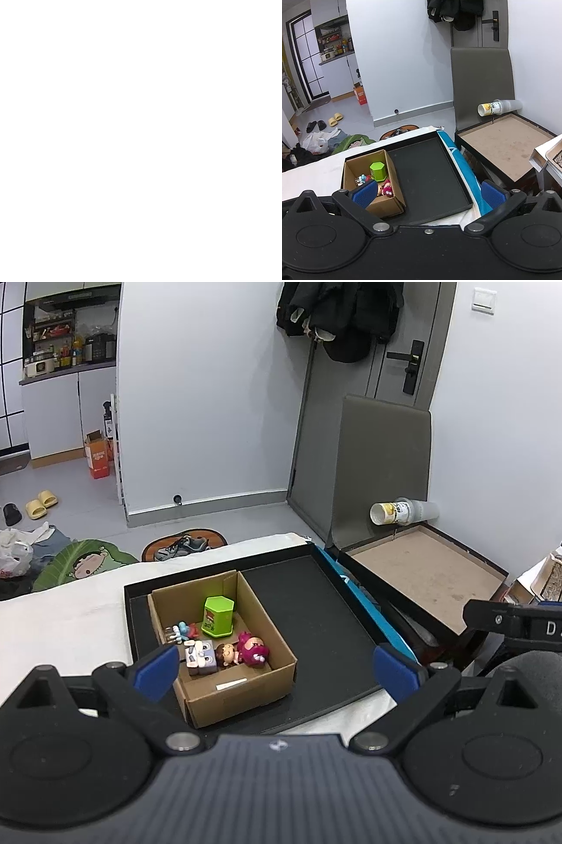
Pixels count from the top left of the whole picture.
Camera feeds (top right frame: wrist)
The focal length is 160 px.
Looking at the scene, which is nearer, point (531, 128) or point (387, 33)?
point (531, 128)

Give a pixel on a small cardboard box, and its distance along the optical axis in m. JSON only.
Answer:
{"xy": [383, 207], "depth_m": 0.393}

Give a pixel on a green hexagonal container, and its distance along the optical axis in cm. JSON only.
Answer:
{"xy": [378, 171], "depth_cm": 51.8}

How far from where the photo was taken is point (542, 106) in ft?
2.122

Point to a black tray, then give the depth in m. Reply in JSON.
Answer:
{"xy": [428, 170], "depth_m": 0.566}

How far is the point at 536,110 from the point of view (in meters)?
0.696

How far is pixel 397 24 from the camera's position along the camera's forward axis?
1.170 metres

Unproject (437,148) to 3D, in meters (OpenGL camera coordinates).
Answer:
(0.061, -0.035, -0.638)

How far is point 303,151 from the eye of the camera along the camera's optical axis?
4.094ft

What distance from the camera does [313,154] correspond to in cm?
130.1

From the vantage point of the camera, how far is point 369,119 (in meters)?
1.859

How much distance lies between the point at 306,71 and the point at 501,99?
353.3 cm

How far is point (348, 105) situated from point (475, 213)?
2397 mm

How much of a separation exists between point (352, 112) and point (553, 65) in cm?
224.2

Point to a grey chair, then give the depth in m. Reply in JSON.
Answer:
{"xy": [482, 86], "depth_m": 0.770}

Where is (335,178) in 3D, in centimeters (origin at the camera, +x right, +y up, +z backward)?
(-36.3, -15.9, -59.2)

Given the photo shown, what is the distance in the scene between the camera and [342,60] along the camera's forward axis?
217.5 centimetres

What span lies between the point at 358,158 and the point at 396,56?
1.197m

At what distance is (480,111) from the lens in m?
0.778

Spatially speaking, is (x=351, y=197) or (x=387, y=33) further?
(x=387, y=33)

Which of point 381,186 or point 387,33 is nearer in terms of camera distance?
point 381,186
